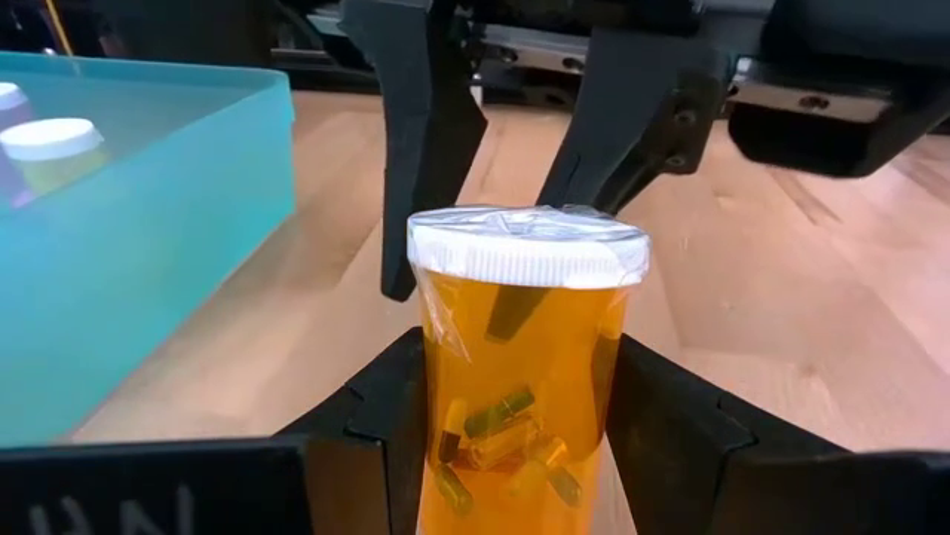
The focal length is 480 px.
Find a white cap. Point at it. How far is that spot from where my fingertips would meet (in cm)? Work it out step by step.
Where the fingertips would meet: at (524, 356), depth ≈ 11.0 cm
White cap: at (539, 245), depth ≈ 7.6 cm
Ahead = object depth − fingertip depth = 7.6 − 11.0 = -3.4 cm
Right of the fingertips ≈ -0.1 cm
Down from the fingertips ≈ -2.3 cm
Straight-line distance = √(ahead² + right² + down²) = √((-3.4)² + (-0.1)² + (-2.3)²) = 4.1 cm
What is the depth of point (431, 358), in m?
0.09
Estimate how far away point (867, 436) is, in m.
0.16
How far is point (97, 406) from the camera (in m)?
0.16
